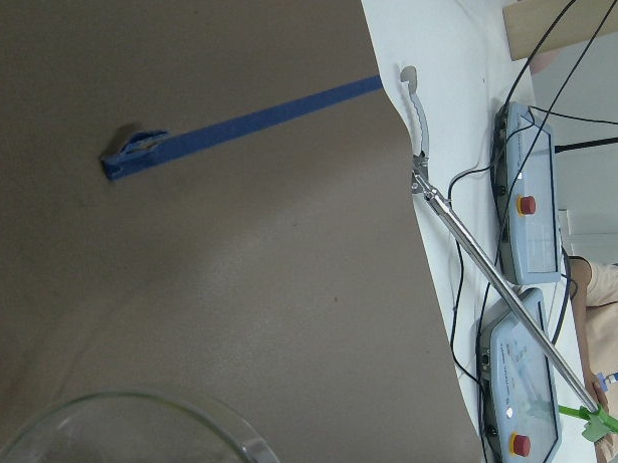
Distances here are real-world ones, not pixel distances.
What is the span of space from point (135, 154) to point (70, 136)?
0.089 ft

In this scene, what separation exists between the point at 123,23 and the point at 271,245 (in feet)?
0.425

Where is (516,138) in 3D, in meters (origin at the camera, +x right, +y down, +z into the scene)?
(0.328, -0.148, 0.742)

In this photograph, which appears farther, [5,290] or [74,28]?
[74,28]

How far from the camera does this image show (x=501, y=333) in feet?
2.241

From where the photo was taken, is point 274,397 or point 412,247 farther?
point 412,247

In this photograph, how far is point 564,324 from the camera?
1005 mm

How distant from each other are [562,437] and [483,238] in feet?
1.608

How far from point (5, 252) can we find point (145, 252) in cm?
5.4

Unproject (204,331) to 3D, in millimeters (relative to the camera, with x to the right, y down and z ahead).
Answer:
(-51, 49, 229)

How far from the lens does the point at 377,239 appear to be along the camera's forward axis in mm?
336

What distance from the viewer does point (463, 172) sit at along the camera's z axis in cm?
67.9

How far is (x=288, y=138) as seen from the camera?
10.86 inches

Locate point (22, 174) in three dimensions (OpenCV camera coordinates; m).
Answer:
(-0.107, -0.021, 0.175)

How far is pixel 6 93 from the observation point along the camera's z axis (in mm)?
172

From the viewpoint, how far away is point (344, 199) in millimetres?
310

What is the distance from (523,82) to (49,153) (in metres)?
0.882

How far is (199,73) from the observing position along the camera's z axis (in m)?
0.234

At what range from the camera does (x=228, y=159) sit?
0.244 m

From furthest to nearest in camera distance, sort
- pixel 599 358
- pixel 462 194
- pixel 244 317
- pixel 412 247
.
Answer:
1. pixel 599 358
2. pixel 462 194
3. pixel 412 247
4. pixel 244 317

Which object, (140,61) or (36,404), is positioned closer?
(36,404)

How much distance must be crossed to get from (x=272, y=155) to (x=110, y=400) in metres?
0.148

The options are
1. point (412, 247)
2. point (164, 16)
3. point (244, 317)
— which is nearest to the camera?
point (164, 16)
